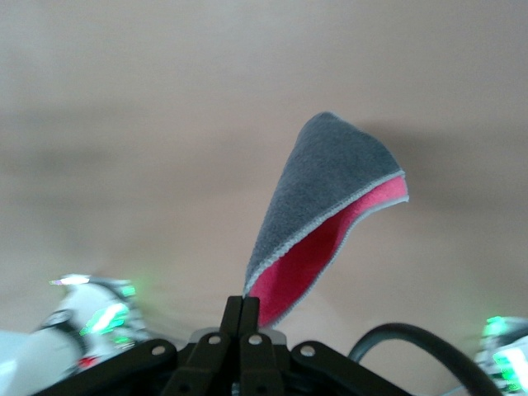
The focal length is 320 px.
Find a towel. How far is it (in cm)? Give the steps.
Location: (331, 189)
Endpoints: (248, 263), (378, 141)
Size in pixels = √((378 - 248)² + (263 - 141)²) = 178 px
Physical size ≈ 10.1 cm
Distance from the camera = focal length × physical size / size in pixels = 320 × 10.1 / 178 = 18.2 cm
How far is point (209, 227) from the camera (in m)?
0.689
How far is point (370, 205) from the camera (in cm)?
18.4
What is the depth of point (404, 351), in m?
0.704
